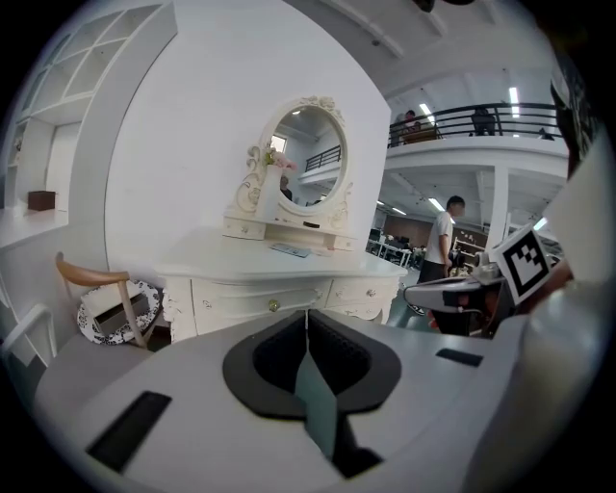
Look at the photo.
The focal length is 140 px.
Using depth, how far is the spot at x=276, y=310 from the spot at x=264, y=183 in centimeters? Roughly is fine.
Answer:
~49 cm.
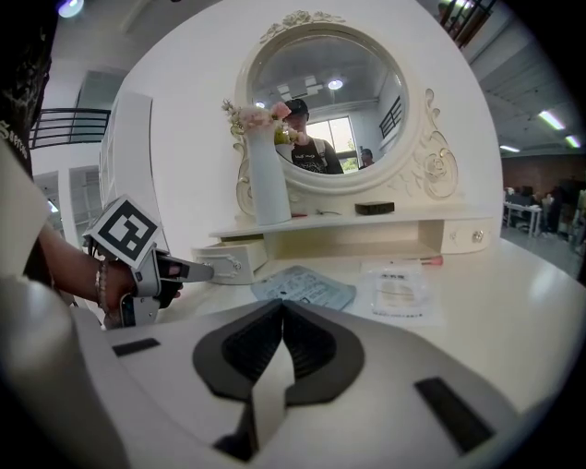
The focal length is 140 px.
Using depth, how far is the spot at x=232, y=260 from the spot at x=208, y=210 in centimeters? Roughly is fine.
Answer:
~38 cm.
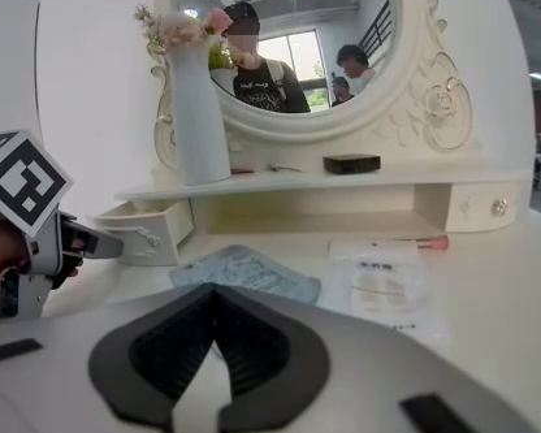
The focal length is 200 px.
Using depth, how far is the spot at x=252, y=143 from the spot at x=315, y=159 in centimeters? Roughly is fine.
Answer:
~12 cm.
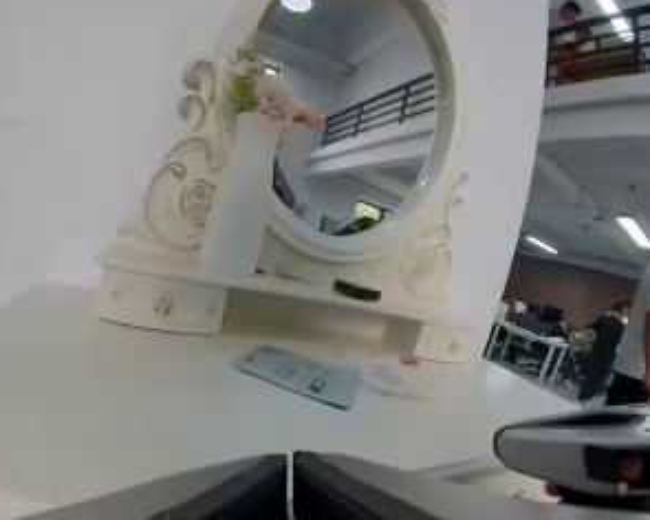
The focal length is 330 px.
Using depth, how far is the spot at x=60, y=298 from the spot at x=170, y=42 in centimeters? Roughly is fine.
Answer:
~44 cm.
